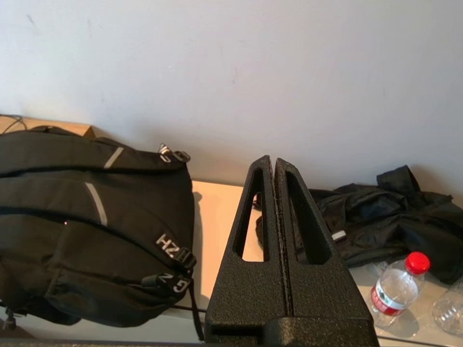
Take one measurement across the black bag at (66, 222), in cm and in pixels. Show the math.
Physical size ~ 33.0 cm
Endpoints: (62, 323), (70, 133)
Apparent size = sqrt((70 - 62)**2 + (323 - 133)**2) = 190 px
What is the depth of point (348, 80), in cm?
58.6
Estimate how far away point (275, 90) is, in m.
0.62
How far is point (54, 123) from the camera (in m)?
0.76
